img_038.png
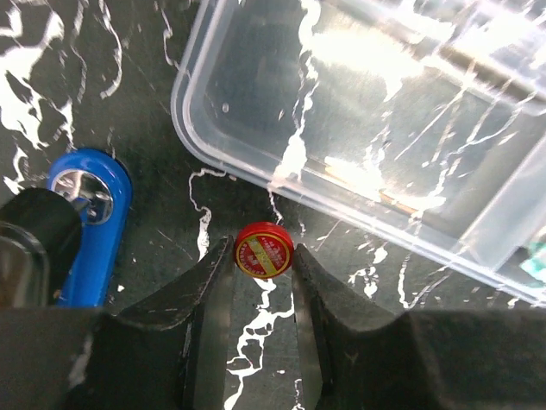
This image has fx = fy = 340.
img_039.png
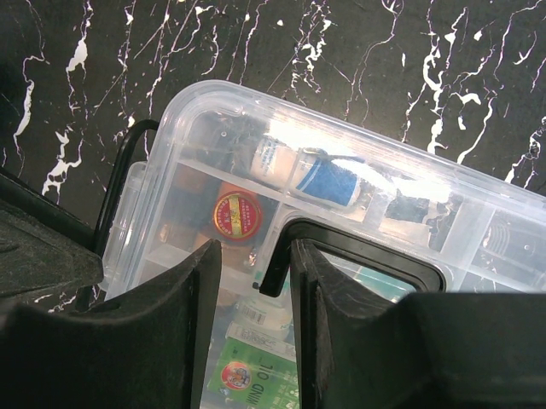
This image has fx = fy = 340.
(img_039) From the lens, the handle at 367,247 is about 14.9 centimetres away.
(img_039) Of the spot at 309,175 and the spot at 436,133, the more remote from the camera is the spot at 436,133.
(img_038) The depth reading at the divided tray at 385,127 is 14.7 centimetres.
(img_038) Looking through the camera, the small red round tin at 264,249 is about 13.9 centimetres away.
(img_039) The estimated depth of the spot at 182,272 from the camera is 10.0 centimetres.
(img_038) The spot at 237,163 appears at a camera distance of 15.6 centimetres.
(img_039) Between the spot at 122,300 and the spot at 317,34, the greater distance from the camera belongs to the spot at 317,34.
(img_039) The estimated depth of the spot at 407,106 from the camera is 26.8 centimetres.
